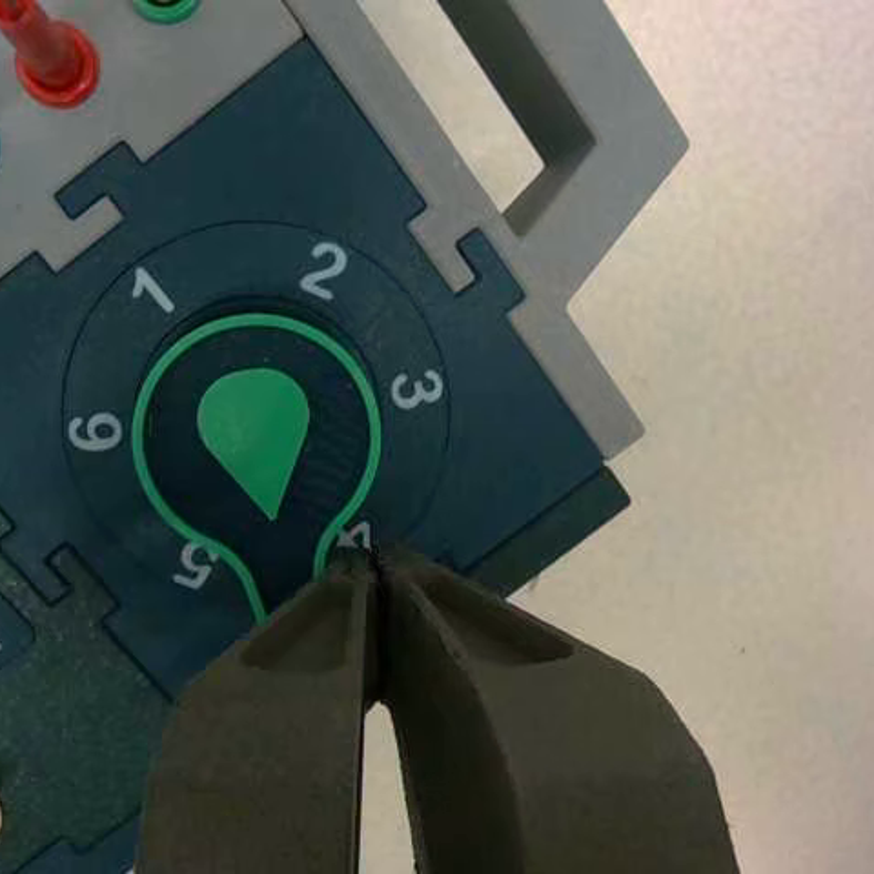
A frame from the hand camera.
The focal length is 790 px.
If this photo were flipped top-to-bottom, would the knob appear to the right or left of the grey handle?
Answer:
left
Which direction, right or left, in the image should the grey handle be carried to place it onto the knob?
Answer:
left
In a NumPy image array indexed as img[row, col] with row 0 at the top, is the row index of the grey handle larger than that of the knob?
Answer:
no
